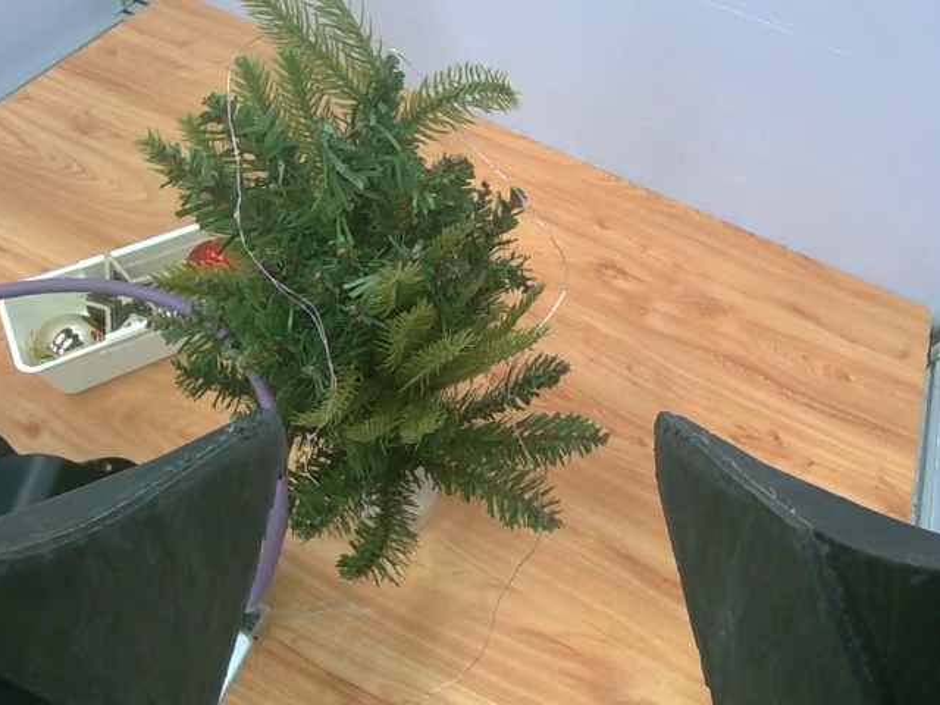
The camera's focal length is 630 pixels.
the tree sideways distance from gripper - left: 4 centimeters
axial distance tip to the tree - 11 centimeters
